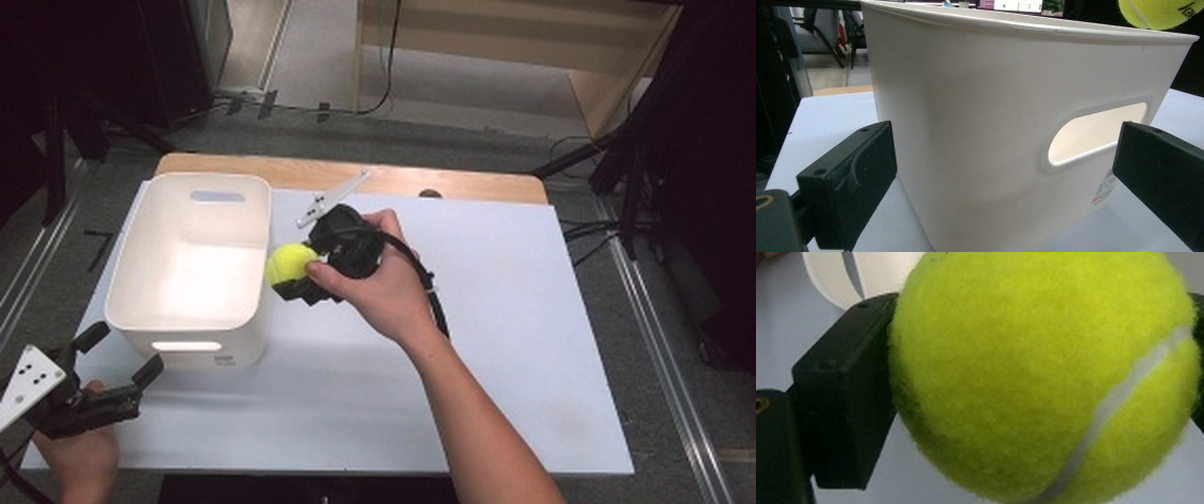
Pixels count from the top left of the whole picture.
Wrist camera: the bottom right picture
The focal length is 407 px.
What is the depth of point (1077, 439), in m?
0.07
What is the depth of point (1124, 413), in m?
0.07
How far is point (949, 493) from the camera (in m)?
0.25
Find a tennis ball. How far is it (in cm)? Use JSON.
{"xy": [1046, 352], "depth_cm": 6.7}
